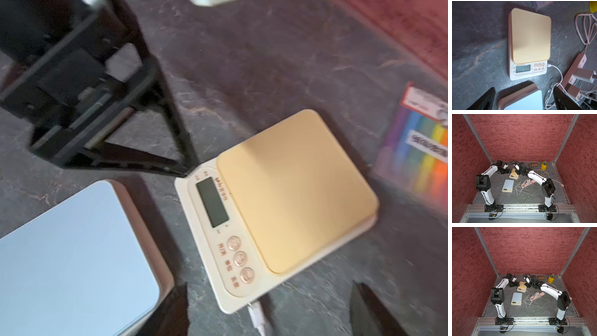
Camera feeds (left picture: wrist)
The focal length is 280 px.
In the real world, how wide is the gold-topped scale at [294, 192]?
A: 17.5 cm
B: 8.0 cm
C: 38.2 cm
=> A
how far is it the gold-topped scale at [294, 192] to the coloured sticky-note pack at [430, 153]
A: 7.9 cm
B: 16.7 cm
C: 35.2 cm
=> B
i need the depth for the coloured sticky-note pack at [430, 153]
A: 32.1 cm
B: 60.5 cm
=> A
